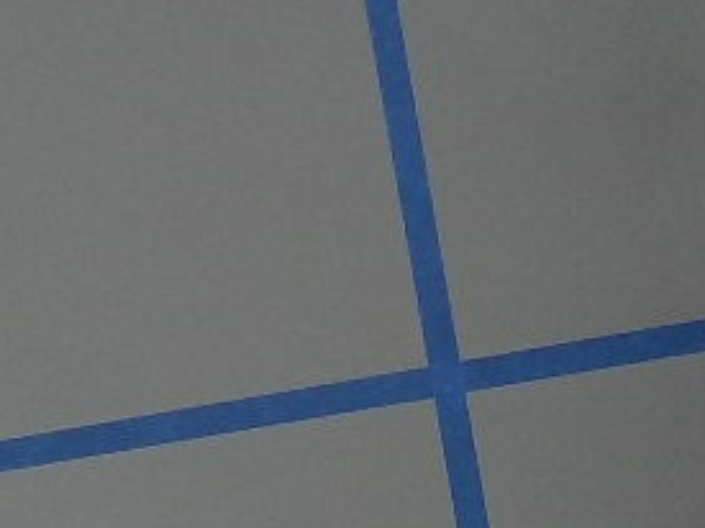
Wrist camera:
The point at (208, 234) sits 0.38 metres from the camera.
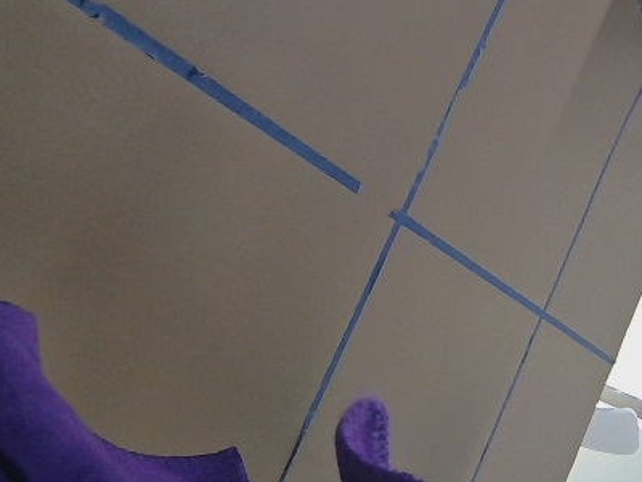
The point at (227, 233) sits 0.51 metres from the camera.
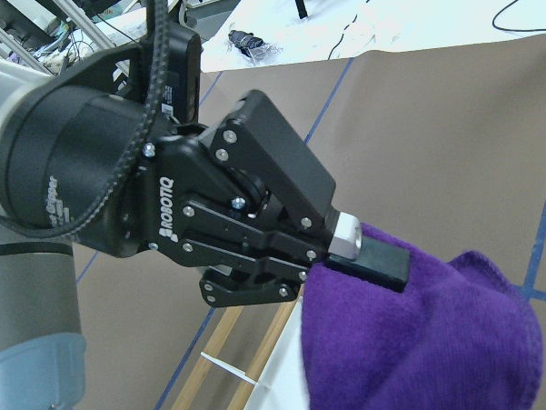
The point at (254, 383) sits 0.43 metres from the camera.
